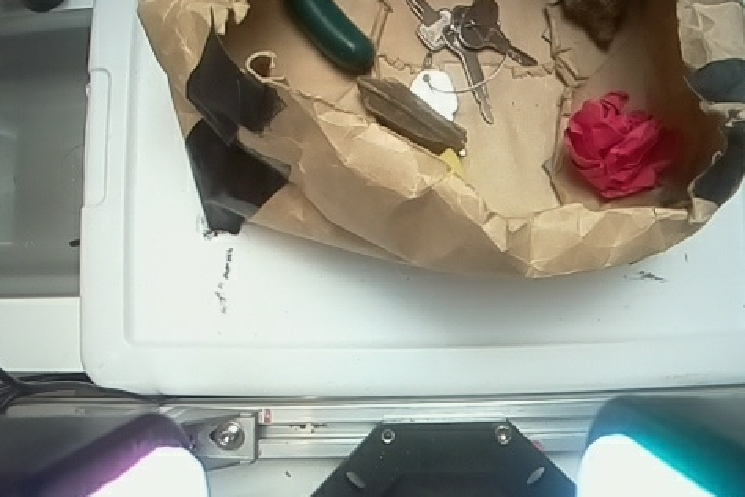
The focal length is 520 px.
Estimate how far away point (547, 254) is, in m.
0.197
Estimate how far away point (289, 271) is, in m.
0.288
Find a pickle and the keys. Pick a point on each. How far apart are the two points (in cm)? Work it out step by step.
Pickle: at (327, 16), depth: about 27.8 cm
Keys: at (461, 32), depth: about 29.6 cm
Offset across the image: about 7.6 cm
Depth offset = 29.6 - 27.8 = 1.8 cm
Total distance = sqrt(offset across the image^2 + depth offset^2) = sqrt(7.6^2 + 1.8^2) = 7.8 cm
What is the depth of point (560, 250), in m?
0.197
